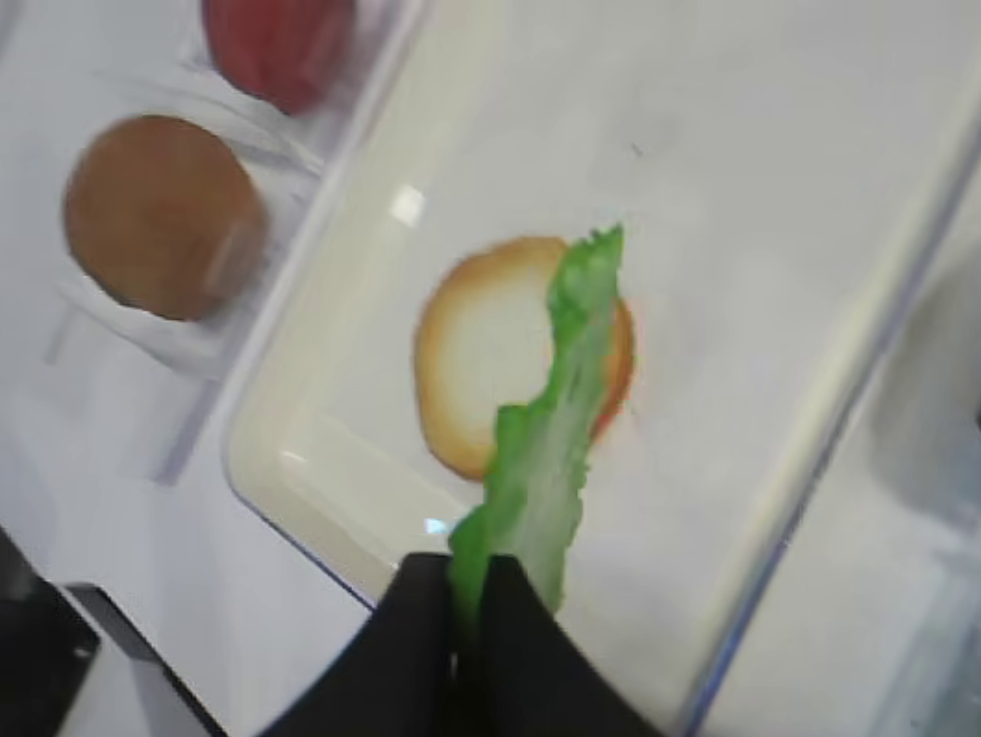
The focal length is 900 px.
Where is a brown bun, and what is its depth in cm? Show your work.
Location: (165, 213)
Opposite edges: (99, 284), (231, 151)
Size in the image = sqrt((231 - 99)**2 + (284 - 151)**2) = 187 px
True size ~ 9.1 cm
Distance from the camera = focal length * true size / size in the image = 900 * 9.1 / 187 = 43.8 cm
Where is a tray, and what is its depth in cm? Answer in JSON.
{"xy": [774, 147], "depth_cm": 31.7}
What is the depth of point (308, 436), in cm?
42.4
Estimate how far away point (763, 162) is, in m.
0.318
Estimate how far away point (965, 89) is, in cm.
28.5
